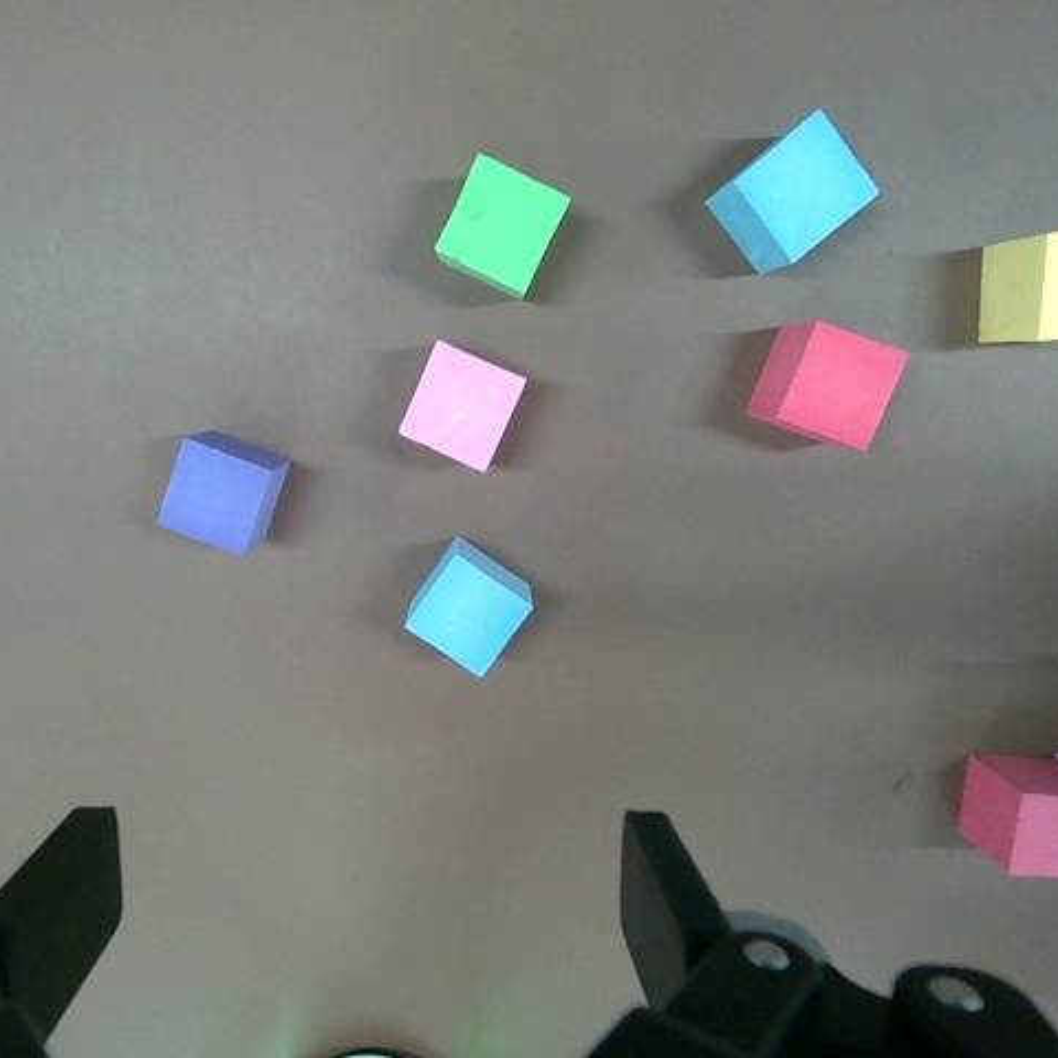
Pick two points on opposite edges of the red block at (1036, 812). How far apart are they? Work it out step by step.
True size ≈ 7.9 cm
Edges: (1032, 873), (1041, 759)
Size in the image = √((1041 - 1032)² + (873 - 759)²) = 114 px
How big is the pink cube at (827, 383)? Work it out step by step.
True size ≈ 7.4 cm
Edges: (768, 362), (886, 404)
Size in the image = √((886 - 768)² + (404 - 362)²) = 125 px
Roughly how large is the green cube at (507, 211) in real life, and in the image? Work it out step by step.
True size ≈ 6.3 cm
Edges: (476, 276), (525, 175)
Size in the image = √((525 - 476)² + (276 - 175)²) = 112 px
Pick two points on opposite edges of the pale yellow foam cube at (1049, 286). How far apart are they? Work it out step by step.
True size ≈ 5.9 cm
Edges: (1048, 235), (1052, 340)
Size in the image = √((1052 - 1048)² + (340 - 235)²) = 105 px
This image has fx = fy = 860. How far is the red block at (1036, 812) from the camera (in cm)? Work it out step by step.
Distance from the camera = focal length · true size / size in the image = 860 · 7.9 / 114 = 59.6 cm
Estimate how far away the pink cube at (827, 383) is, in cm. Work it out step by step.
Distance from the camera = focal length · true size / size in the image = 860 · 7.4 / 125 = 50.9 cm
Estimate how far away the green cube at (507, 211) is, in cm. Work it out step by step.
Distance from the camera = focal length · true size / size in the image = 860 · 6.3 / 112 = 48.4 cm
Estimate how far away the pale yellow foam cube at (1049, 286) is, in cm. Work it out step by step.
Distance from the camera = focal length · true size / size in the image = 860 · 5.9 / 105 = 48.3 cm
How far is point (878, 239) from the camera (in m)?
0.545
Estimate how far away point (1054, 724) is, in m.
0.604
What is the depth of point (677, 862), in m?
0.130
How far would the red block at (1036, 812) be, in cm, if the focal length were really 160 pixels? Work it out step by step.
Distance from the camera = focal length · true size / size in the image = 160 · 7.9 / 114 = 11.1 cm
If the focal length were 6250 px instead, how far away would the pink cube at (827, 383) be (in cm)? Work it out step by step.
Distance from the camera = focal length · true size / size in the image = 6250 · 7.4 / 125 = 370.0 cm
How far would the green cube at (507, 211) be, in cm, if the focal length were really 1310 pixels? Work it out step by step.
Distance from the camera = focal length · true size / size in the image = 1310 · 6.3 / 112 = 73.7 cm
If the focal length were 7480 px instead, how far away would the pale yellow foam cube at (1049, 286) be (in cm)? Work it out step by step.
Distance from the camera = focal length · true size / size in the image = 7480 · 5.9 / 105 = 420.3 cm
